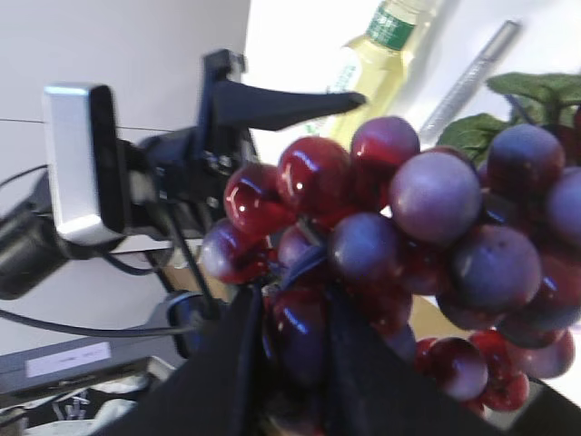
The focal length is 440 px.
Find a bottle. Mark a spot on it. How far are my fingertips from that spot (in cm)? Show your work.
Where the fingertips would meet: at (288, 294), depth ≈ 12.1 cm
Bottle: at (372, 64), depth ≈ 43.7 cm
Ahead = object depth − fingertip depth = 43.7 − 12.1 = 31.6 cm
Right of the fingertips ≈ 8.0 cm
Down from the fingertips ≈ -15.9 cm
Straight-line distance = √(ahead² + right² + down²) = √(31.6² + 8.0² + (-15.9)²) = 36.3 cm
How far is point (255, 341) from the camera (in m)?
0.094
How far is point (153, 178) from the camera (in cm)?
26.3
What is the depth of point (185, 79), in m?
1.035
